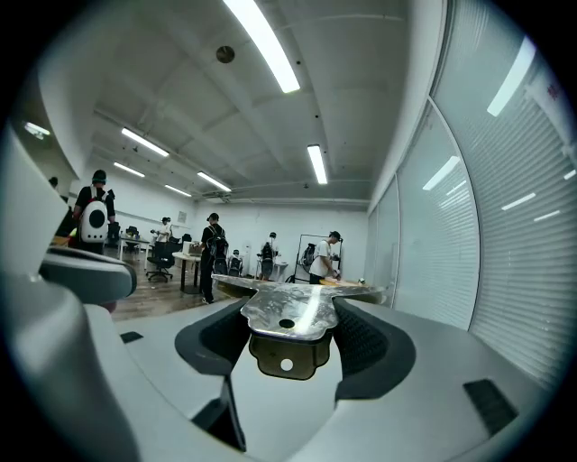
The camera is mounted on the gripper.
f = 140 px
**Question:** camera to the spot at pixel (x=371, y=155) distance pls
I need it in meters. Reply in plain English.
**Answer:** It's about 2.73 meters away.

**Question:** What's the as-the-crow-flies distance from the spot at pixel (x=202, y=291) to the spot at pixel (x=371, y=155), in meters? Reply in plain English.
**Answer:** About 5.06 meters, straight-line.

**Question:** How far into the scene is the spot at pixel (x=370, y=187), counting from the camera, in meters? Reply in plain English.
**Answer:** It's 3.42 meters away.

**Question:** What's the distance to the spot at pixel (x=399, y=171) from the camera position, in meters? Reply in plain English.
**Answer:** Maybe 1.40 meters.

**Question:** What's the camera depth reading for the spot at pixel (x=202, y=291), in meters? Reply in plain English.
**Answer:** Roughly 2.62 meters.

